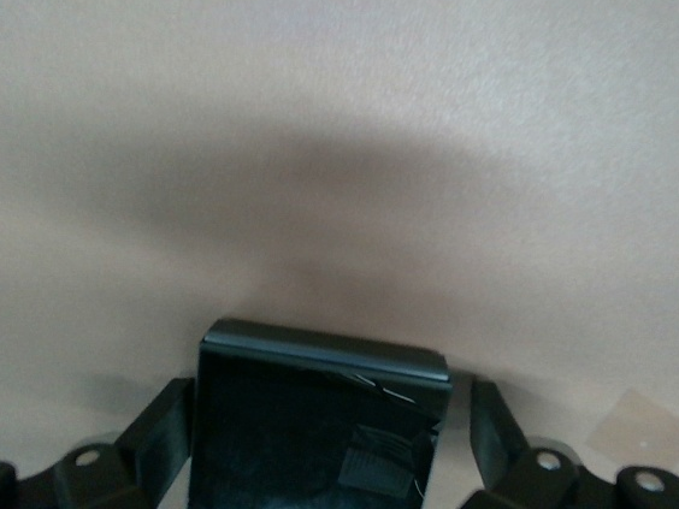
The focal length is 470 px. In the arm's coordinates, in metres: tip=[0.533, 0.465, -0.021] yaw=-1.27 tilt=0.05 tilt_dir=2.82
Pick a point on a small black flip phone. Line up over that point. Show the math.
Small black flip phone: pixel (323, 414)
Going straight down, the gripper lands at: (338, 391)
Offset right in the picture ≈ -0.002 m
Offset up in the picture ≈ 0.011 m, ignoring height (the point only appears below the landing spot because of the viewpoint)
Picture right, in the arm's axes = (cos(yaw), sin(yaw)) = (cos(-1.27), sin(-1.27)) = (0.296, -0.955)
Picture up, in the arm's axes = (-sin(yaw), cos(yaw)) = (0.955, 0.296)
Move = offset right · picture right + offset up · picture up = -0.002 · (0.296, -0.955) + 0.011 · (0.955, 0.296) = (0.010, 0.005) m
Goal = tip + move = (0.533, 0.465) + (0.010, 0.005) = (0.543, 0.470) m
Distance to move = √(0.010² + 0.005²) = 0.011 m
Lined up before moving (within 0.02 m)? 0.011 < 0.02, so yes
